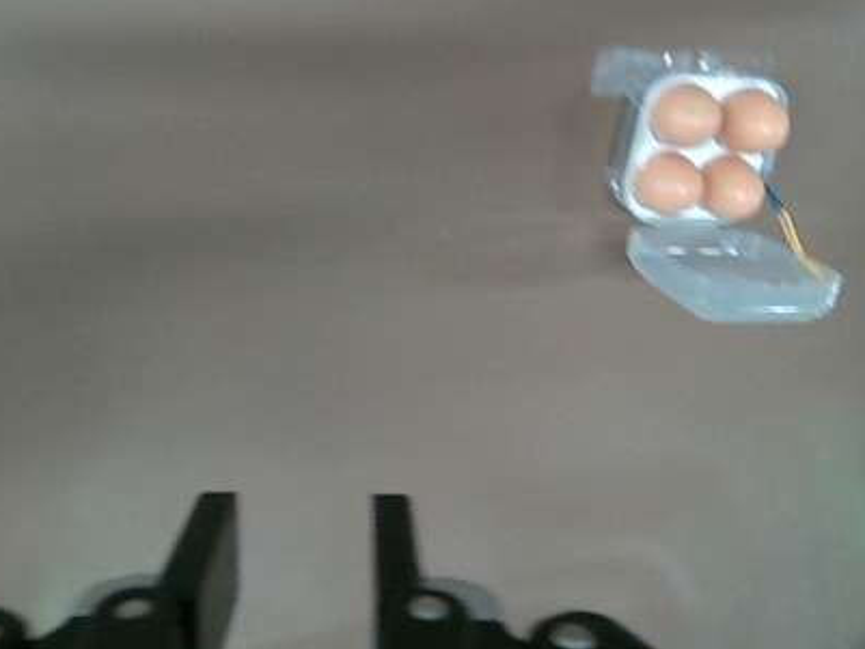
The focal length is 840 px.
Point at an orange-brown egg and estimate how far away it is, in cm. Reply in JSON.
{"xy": [734, 190], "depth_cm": 54.1}
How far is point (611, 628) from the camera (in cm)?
11.2
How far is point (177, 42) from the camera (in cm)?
48.1
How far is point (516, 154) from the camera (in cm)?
55.7
